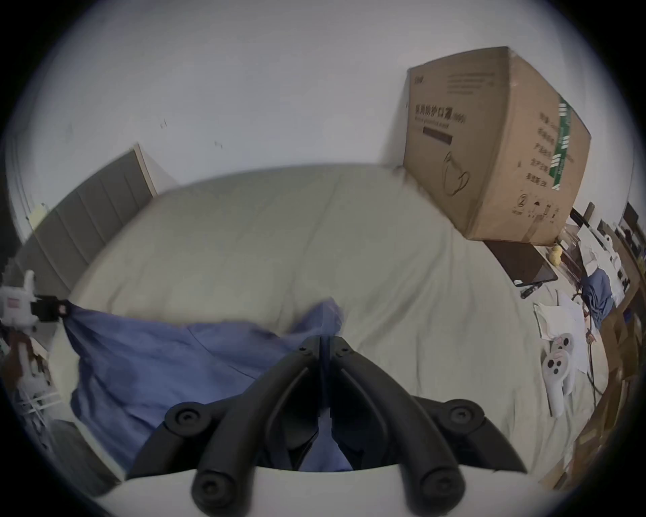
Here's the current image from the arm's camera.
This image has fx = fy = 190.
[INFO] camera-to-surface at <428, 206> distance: 52 centimetres
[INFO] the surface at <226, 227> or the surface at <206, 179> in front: The surface at <226, 227>
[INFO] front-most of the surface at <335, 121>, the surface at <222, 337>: The surface at <222, 337>
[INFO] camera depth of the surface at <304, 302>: 30 centimetres
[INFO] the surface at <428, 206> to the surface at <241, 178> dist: 78 centimetres
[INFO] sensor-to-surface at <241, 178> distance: 78 centimetres
